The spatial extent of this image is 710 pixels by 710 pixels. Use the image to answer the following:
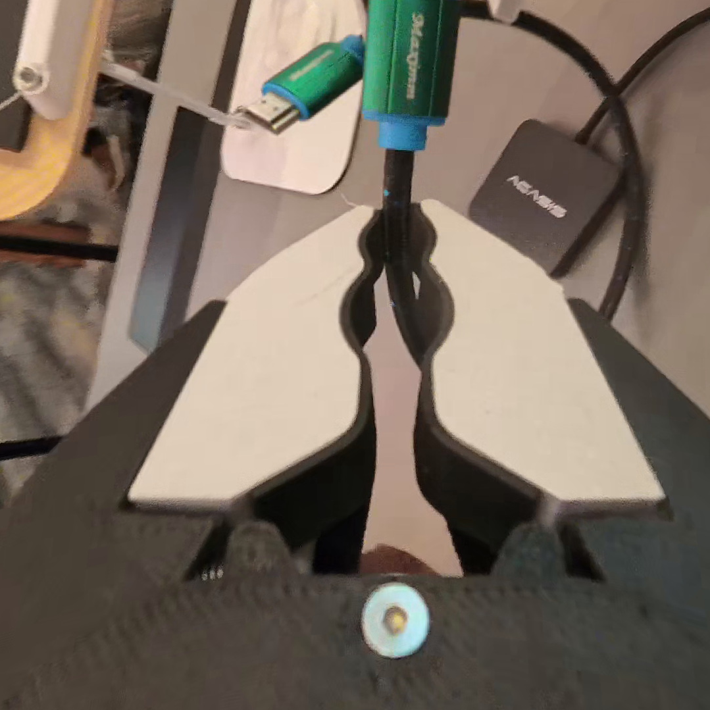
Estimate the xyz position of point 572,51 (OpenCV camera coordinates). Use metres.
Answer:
(0.088, -0.123, 0.187)

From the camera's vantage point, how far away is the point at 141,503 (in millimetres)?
70

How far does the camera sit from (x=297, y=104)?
14.1cm

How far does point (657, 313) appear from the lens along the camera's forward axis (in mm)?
214

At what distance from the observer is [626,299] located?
22.3cm

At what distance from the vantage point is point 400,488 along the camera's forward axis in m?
0.32

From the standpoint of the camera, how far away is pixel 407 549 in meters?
0.32

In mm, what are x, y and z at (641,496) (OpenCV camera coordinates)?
(35, 16, 65)

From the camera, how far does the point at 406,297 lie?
131mm

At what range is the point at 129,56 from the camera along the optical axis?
2.38 metres

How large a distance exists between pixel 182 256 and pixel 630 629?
0.52m

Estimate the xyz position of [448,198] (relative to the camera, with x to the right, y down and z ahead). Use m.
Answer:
(0.055, -0.092, 0.288)

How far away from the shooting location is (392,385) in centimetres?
32.6

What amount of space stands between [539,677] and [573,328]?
0.05 meters
